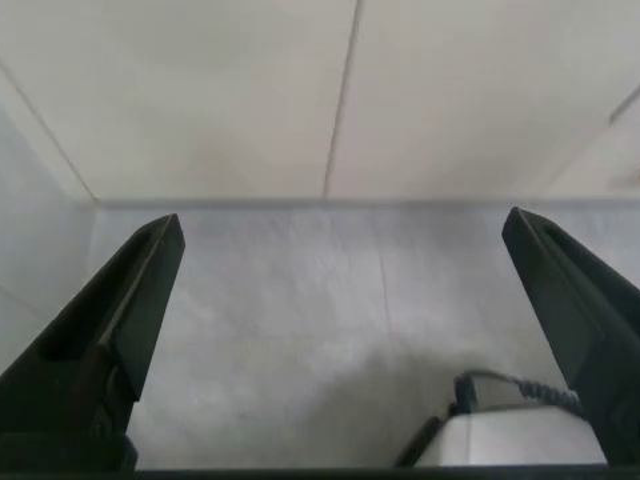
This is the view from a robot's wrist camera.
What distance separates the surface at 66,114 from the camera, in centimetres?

53.0 cm

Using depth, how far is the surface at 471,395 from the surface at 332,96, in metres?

0.409 m

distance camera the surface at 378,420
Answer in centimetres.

70.8 cm

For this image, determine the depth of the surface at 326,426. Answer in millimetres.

696 mm

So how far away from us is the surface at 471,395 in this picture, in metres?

0.540 m

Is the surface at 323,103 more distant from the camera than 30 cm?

yes

